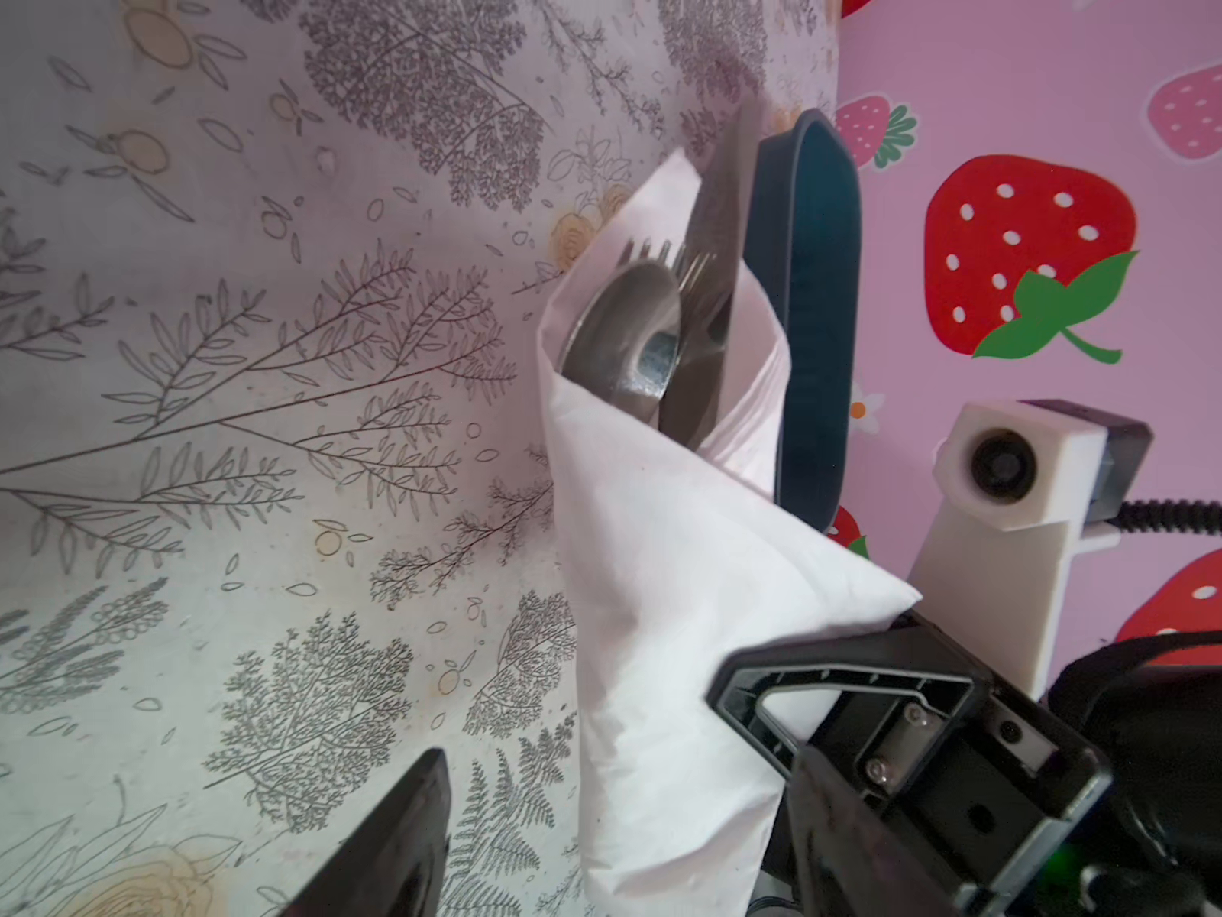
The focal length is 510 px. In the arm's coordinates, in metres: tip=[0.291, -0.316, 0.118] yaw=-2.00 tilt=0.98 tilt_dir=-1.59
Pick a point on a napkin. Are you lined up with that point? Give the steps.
Napkin: at (698, 575)
Where the gripper would land if lowered straight down: (327, 631)
Offset right in the image: about 0.036 m
Offset up in the image: about 0.026 m
Image right, in the arm's axes = (cos(yaw), sin(yaw)) = (cos(-2.00), sin(-2.00)) = (-0.416, -0.909)
Image up, in the arm's axes = (-sin(yaw), cos(yaw)) = (0.909, -0.416)
Move = offset right * image right + offset up * image up = 0.036 * (-0.416, -0.909) + 0.026 * (0.909, -0.416) = (0.009, -0.044) m
Goal = tip + move = (0.291, -0.316) + (0.009, -0.044) = (0.300, -0.360) m
Distance to move = sqrt(0.009^2 + (-0.044)^2) = 0.045 m
Lined up (within 0.02 m)? 0.045 >= 0.02, so no
